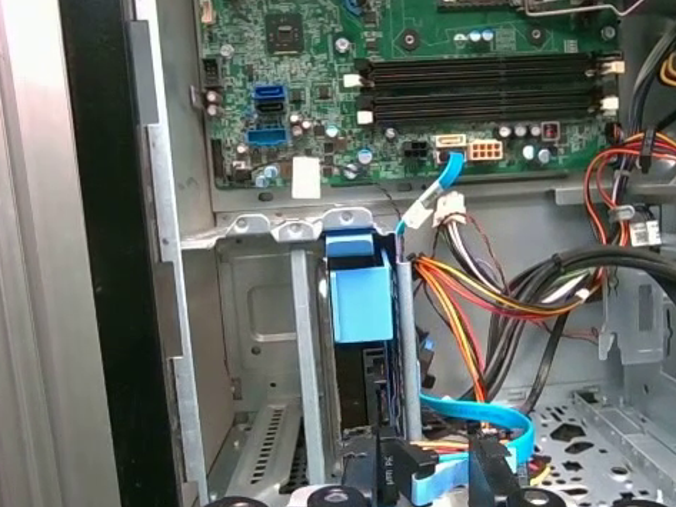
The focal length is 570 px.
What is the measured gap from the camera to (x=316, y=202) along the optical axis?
0.352 meters

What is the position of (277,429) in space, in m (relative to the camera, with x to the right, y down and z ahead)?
(-0.033, 0.100, 0.323)

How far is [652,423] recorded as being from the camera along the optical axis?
1.058 feet

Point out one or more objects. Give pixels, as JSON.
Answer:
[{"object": "blue cables", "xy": [498, 419]}]

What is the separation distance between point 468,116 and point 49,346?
0.988 ft

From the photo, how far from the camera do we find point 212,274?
13.80 inches

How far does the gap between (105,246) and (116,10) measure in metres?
0.074

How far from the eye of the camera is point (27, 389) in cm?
37.8

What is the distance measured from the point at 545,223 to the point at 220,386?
226mm

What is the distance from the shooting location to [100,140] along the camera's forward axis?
0.184m

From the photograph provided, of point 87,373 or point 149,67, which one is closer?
point 149,67

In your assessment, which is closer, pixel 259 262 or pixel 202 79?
pixel 202 79

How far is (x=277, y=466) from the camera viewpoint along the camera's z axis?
279mm

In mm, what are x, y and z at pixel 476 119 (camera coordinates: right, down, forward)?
(83, -80, 333)

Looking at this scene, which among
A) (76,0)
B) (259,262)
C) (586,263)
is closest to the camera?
(76,0)

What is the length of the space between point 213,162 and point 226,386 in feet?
0.438

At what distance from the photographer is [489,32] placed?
12.85 inches

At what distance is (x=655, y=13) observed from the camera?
338 millimetres
